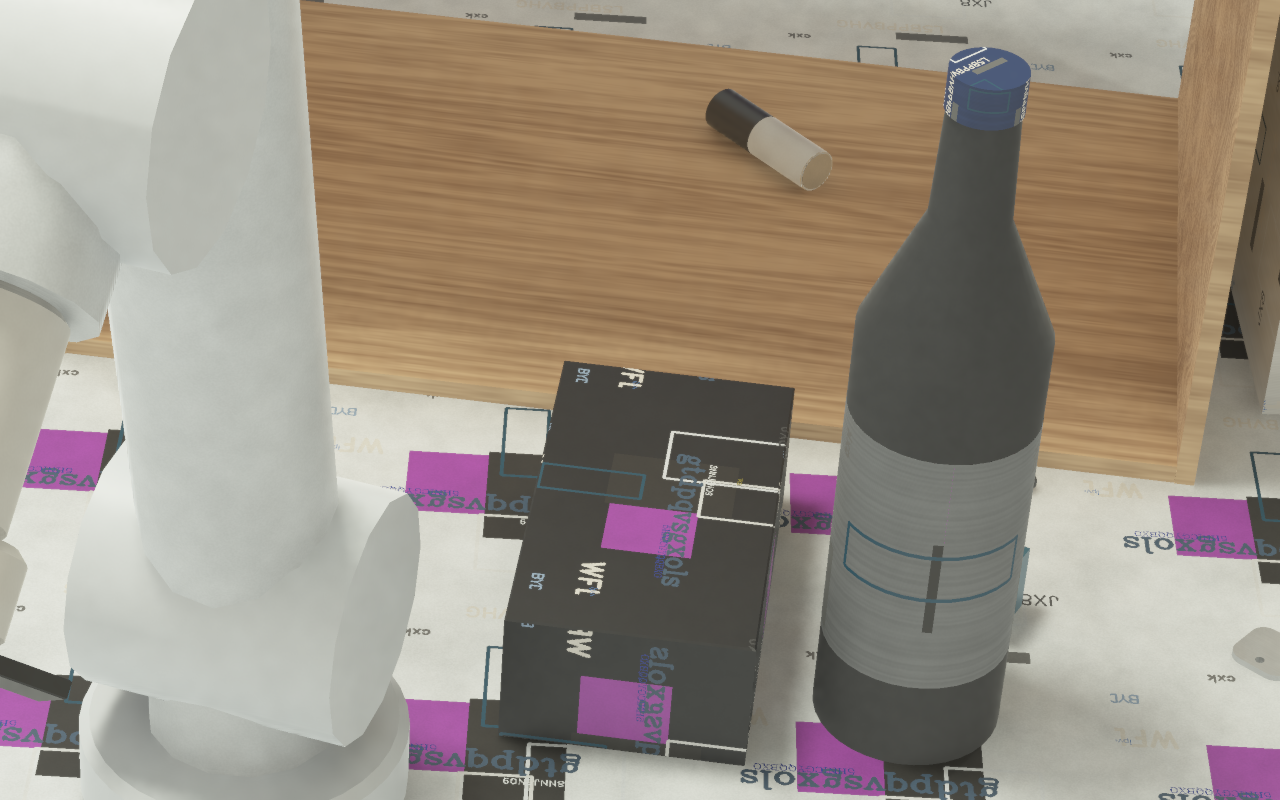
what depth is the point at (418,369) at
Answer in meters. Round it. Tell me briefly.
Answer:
Close to 1.7 m.
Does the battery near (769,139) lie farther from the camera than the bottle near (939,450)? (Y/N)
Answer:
Y.
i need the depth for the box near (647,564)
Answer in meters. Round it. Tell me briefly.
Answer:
1.6 m, roughly.
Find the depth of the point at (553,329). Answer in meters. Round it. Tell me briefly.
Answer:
That's 1.8 m.
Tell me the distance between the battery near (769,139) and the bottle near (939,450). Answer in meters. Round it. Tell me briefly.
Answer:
roughly 0.4 m
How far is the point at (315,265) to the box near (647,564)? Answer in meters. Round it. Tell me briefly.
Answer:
That's roughly 0.3 m.
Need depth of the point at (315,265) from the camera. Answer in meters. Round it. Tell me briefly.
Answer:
1.3 m, roughly.
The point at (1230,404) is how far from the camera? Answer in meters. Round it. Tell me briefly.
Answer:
1.8 m.
